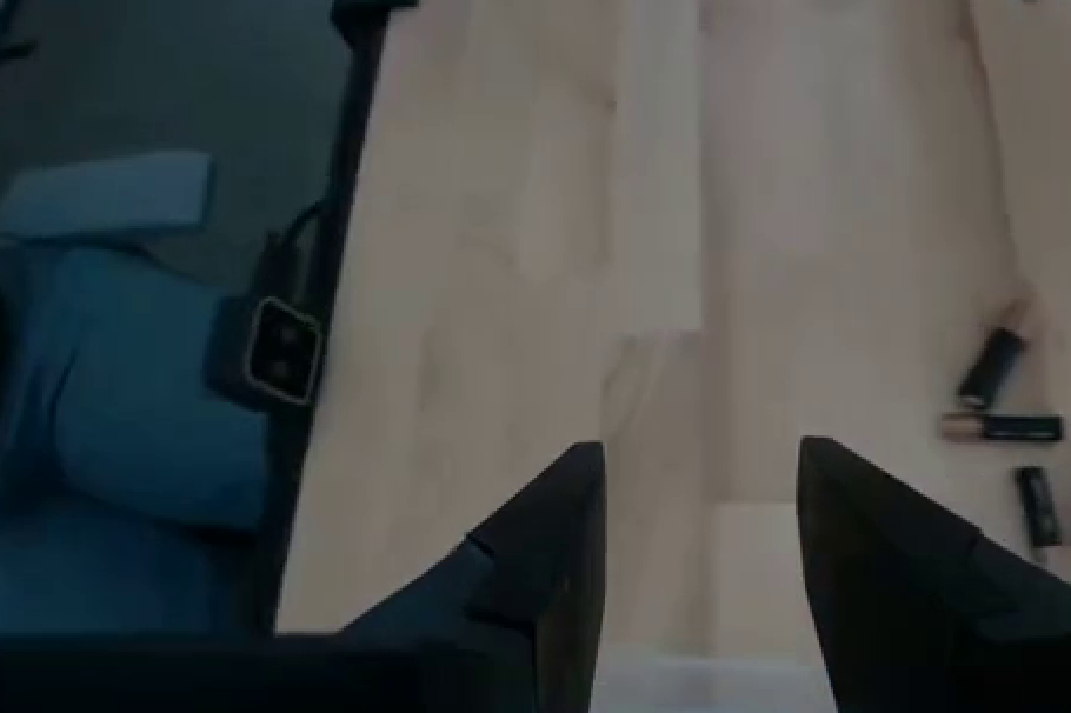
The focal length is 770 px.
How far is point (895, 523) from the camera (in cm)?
7.7
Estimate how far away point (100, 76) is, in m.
1.853
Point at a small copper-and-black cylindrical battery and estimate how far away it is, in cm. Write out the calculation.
Pixel: (1043, 528)
Edge pixels: (1028, 466), (1049, 550)
Apparent size = √((1049 - 1028)² + (550 - 466)²) = 87 px
Real size ≈ 3.2 cm
Distance = focal length · real size / apparent size = 770 · 3.2 / 87 = 28.3 cm
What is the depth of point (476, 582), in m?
0.065
